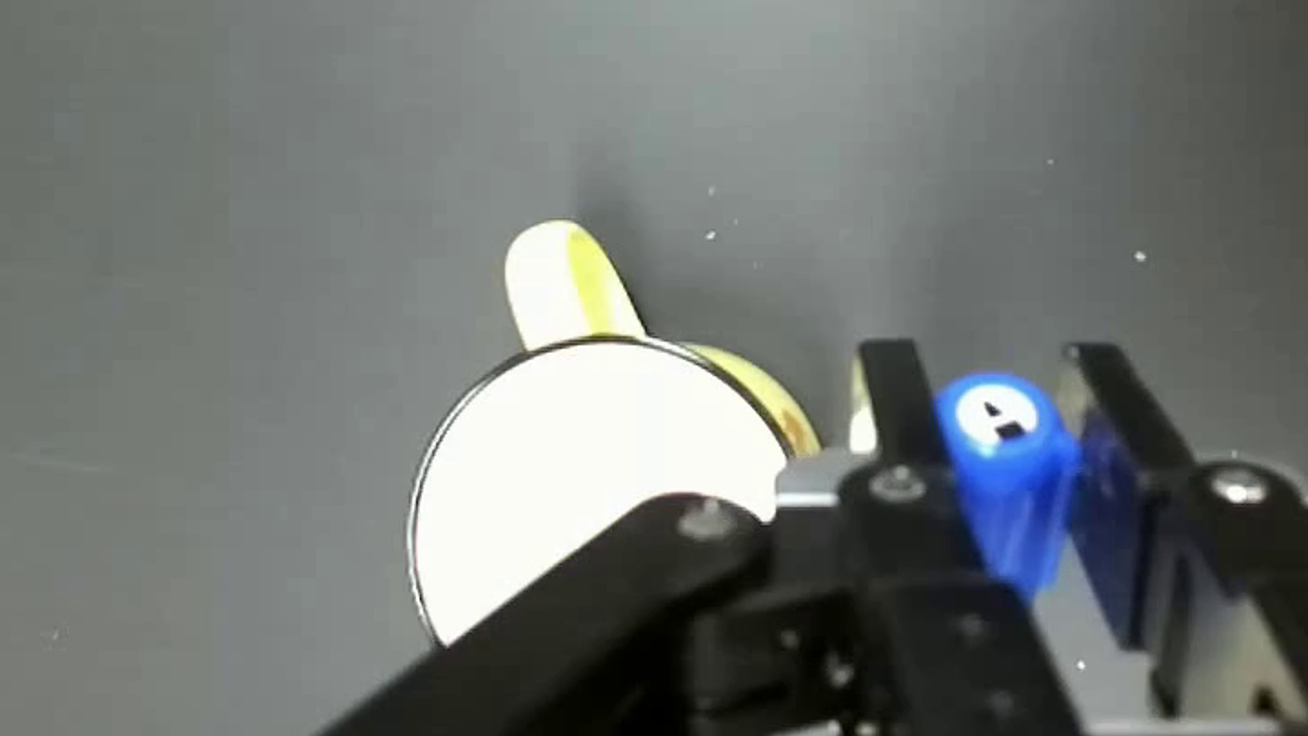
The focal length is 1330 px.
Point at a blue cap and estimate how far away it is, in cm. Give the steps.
Position in the image: (998, 415)
Edge pixels: (990, 374), (1047, 582)
Size in the image = √((1047 - 990)² + (582 - 374)²) = 216 px
Real size ≈ 2.6 cm
Distance = focal length · real size / size in the image = 1330 · 2.6 / 216 = 16.0 cm
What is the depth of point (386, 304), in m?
0.406
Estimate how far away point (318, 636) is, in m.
0.407
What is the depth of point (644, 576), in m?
0.111
